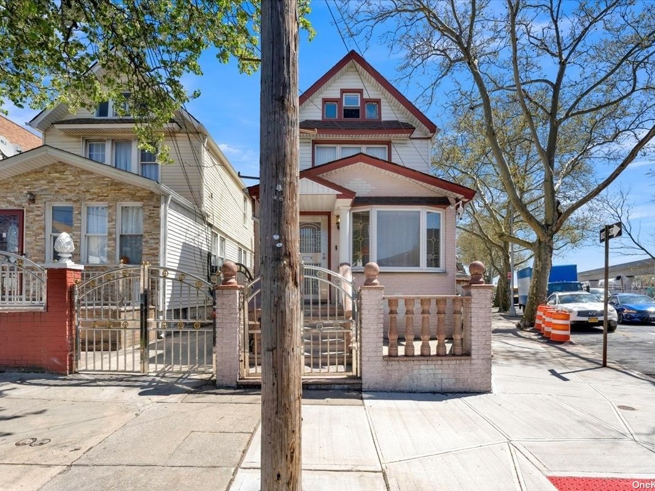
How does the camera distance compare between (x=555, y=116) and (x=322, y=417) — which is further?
(x=555, y=116)

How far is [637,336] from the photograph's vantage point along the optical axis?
44.1 ft

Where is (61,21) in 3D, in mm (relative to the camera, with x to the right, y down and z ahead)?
(-4802, -4057, 7008)

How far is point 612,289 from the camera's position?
50277mm

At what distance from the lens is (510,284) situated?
25.8 m

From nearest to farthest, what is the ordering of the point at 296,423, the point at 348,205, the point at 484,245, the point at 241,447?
1. the point at 296,423
2. the point at 241,447
3. the point at 348,205
4. the point at 484,245

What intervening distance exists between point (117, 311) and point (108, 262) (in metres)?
5.59

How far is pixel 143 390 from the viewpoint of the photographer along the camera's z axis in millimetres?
5899

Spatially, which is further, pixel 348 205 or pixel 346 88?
pixel 346 88

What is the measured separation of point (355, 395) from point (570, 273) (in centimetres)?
2670

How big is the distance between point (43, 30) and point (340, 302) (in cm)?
744

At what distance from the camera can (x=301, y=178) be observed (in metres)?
10.1

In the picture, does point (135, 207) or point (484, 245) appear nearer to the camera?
point (135, 207)

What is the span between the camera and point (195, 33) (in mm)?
8084

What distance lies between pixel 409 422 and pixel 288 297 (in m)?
3.06

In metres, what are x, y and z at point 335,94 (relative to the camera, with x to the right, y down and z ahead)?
(0.30, -5.58, 14.32)

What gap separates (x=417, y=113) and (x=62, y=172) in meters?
11.6

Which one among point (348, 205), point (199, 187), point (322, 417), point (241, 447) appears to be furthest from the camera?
point (199, 187)

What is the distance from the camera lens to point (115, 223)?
1149cm

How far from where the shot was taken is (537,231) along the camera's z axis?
1431 cm

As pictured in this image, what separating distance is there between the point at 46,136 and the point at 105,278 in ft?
24.1

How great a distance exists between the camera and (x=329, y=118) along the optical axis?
46.3ft

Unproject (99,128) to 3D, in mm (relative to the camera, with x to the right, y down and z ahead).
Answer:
(-7888, -4056, 13434)
